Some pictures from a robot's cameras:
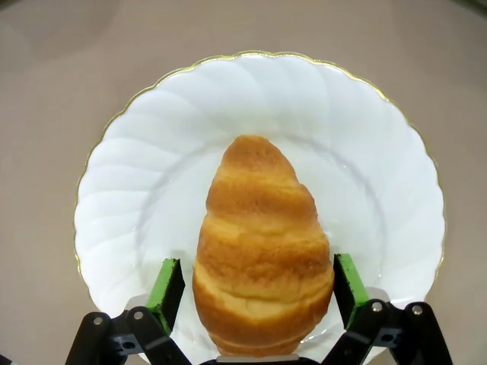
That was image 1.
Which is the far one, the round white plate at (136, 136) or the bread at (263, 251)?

the round white plate

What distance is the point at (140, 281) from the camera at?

approx. 15.2cm

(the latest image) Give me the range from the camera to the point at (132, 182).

approx. 13.8cm

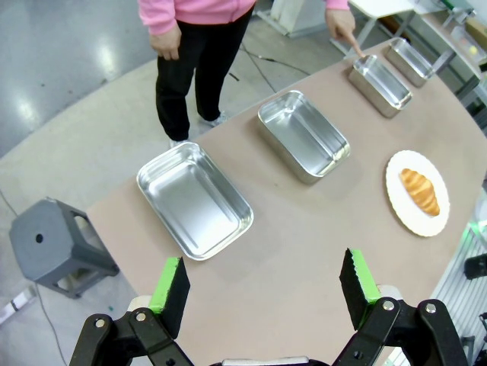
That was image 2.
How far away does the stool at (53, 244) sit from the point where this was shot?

approx. 79.9cm

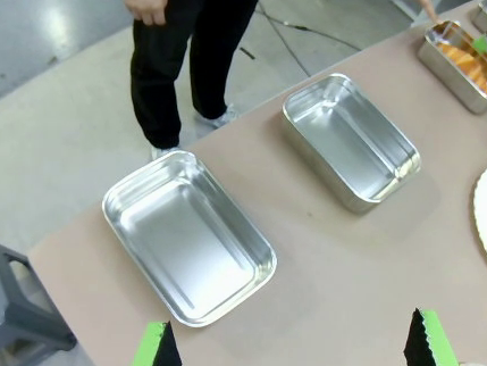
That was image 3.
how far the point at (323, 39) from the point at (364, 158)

approx. 155.9cm

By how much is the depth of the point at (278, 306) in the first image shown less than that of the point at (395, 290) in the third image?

39.0cm

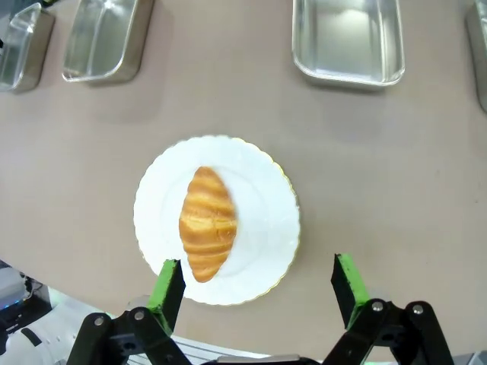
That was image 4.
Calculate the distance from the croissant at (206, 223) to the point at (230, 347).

approx. 21.1cm

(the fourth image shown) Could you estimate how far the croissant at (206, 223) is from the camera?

approx. 30.9cm

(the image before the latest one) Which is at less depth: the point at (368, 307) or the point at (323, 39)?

the point at (368, 307)

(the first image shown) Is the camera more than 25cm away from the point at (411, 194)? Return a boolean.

false

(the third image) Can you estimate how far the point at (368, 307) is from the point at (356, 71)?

approx. 38.5cm

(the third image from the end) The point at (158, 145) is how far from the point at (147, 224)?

approx. 115.0cm

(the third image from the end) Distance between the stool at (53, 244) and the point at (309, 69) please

approx. 197.3cm

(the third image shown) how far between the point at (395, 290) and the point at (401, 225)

approx. 9.4cm

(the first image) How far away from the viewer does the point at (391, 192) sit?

approx. 13.2cm

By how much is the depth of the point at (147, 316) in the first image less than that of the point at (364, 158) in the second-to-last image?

47.4cm

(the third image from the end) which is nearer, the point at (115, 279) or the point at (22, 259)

the point at (22, 259)

